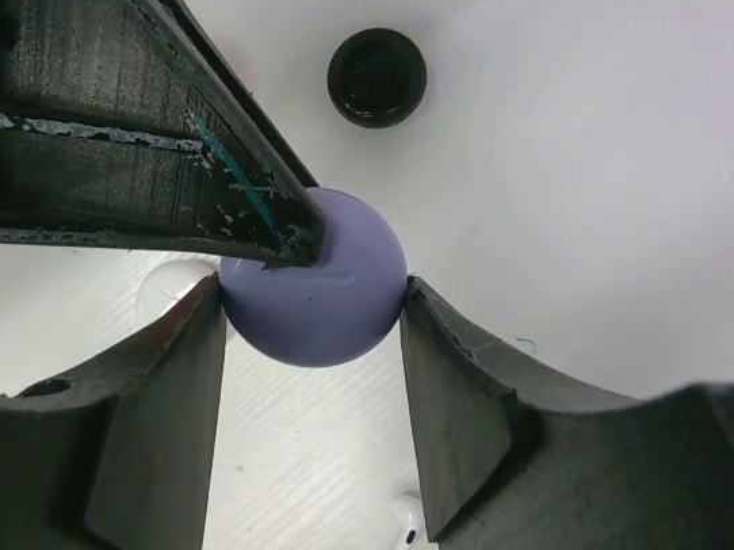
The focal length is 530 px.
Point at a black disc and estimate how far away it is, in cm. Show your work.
Position in the image: (377, 77)
Opposite edges: (328, 77), (427, 77)
Span in pixels = 427 - 328 = 99 px
Physical span: about 4.8 cm
Depth = focal length * physical span / span in pixels = 530 * 4.8 / 99 = 25.7 cm
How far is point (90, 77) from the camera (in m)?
0.10
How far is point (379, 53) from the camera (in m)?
0.26
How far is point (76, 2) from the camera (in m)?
0.10
